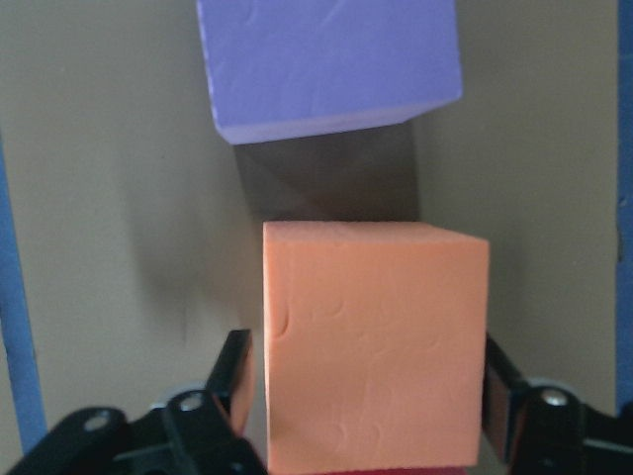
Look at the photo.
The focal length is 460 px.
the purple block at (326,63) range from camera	0.110m.
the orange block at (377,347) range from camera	0.119m.
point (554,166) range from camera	0.185m.
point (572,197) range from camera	0.187m.
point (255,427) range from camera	0.184m.
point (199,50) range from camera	0.164m.
